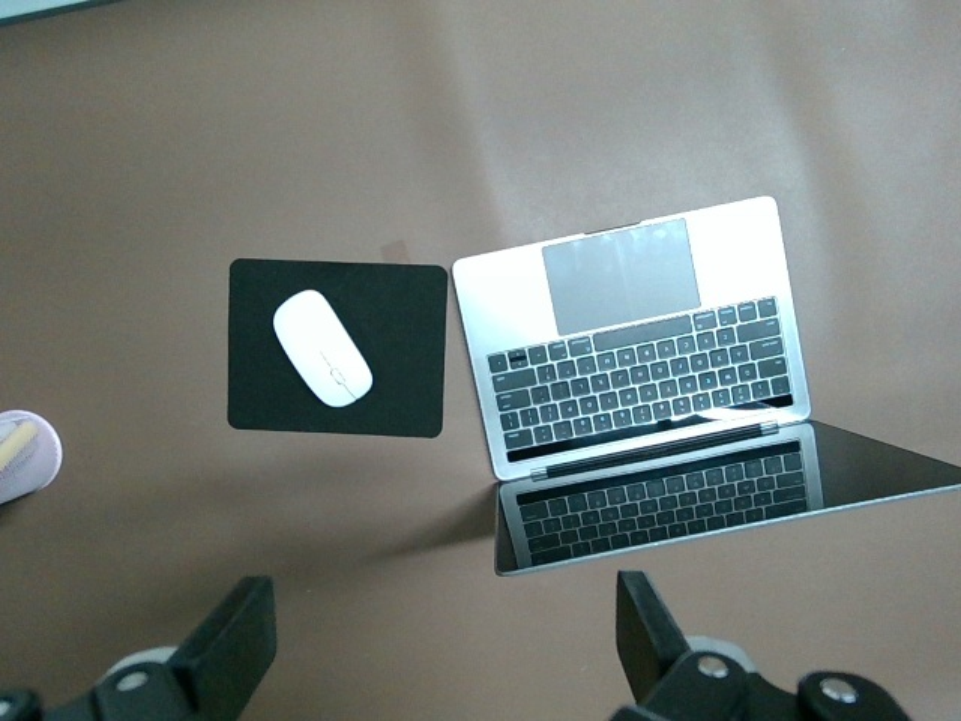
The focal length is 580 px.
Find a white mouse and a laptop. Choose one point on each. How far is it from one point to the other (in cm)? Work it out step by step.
White mouse: pixel (322, 352), depth ≈ 52.6 cm
Laptop: pixel (635, 344), depth ≈ 53.8 cm
Gap in the image plane ≈ 28.6 cm
Depth gap = 53.8 − 52.6 = 1.2 cm
Straight-line distance = √(gap in the image plane² + depth gap²) = √(28.6² + 1.2²) = 28.6 cm
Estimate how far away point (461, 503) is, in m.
0.556
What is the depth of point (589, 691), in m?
0.566
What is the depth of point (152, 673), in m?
0.105
